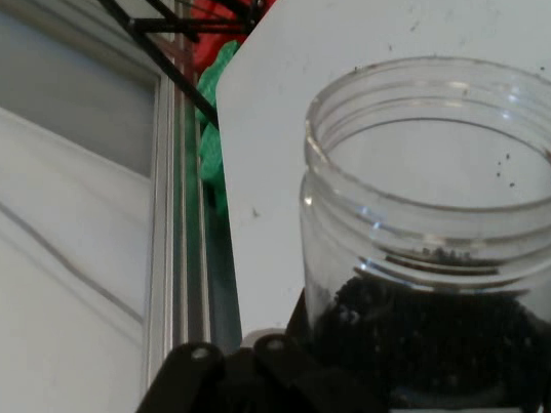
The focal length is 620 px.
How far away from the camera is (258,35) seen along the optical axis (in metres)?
0.77

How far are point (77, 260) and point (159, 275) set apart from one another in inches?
4.03

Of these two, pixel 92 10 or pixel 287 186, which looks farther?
pixel 92 10

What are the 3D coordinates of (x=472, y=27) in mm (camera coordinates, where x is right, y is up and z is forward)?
(140, 128, 441)

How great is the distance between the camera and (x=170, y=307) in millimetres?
694

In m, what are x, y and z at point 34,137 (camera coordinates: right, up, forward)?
(-0.329, 0.094, 0.862)

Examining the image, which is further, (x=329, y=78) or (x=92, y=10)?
(x=92, y=10)

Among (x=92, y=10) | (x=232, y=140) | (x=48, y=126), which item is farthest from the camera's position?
(x=92, y=10)

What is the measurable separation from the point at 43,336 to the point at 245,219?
0.26 meters

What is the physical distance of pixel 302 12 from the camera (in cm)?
68.9

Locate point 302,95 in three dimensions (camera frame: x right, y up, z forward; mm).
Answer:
(26, 109, 609)

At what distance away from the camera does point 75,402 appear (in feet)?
2.11

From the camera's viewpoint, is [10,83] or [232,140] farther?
[10,83]

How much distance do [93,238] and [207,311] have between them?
0.20 m

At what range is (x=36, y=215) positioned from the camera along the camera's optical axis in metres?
0.78

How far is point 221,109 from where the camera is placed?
30.49 inches

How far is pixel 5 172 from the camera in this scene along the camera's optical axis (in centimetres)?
78.8

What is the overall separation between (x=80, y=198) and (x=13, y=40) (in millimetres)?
306

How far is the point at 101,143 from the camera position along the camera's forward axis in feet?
3.11

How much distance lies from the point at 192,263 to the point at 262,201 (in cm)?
20.7

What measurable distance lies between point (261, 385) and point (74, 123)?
87.0cm

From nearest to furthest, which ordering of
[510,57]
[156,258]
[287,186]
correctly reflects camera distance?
1. [510,57]
2. [287,186]
3. [156,258]

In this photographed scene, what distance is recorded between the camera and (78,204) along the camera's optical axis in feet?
2.74
